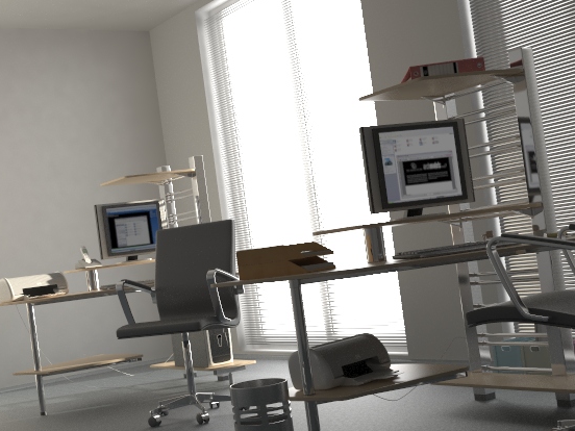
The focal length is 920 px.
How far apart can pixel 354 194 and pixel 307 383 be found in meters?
3.33

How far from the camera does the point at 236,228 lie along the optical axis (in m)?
7.79

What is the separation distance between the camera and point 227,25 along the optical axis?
7.74 metres

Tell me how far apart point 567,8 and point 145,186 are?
428cm

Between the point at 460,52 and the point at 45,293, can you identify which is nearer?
the point at 460,52

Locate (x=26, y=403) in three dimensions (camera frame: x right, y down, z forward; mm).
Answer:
(-1835, 1324, 6338)

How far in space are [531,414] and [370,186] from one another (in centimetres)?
118

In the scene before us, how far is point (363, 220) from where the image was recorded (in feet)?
21.6

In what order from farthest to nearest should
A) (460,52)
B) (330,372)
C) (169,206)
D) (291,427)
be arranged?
1. (169,206)
2. (460,52)
3. (330,372)
4. (291,427)

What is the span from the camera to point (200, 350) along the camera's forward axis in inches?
238

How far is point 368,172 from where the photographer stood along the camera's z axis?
3.99 meters

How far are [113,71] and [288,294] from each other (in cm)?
259

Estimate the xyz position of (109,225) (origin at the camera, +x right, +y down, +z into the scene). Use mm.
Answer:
(-1208, 66, 6215)

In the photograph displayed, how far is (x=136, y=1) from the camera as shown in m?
7.46

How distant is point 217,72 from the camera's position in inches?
305

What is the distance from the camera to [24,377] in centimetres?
736

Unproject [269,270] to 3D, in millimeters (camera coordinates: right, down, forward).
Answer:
(-71, 210, 3550)

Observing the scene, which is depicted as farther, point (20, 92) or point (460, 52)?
point (20, 92)

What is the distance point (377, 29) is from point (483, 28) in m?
0.81

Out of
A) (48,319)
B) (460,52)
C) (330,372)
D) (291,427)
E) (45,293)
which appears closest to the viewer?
(291,427)

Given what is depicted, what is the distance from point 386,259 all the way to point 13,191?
4.44 metres

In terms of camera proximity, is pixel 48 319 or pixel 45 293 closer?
pixel 45 293

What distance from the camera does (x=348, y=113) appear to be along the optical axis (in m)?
6.63
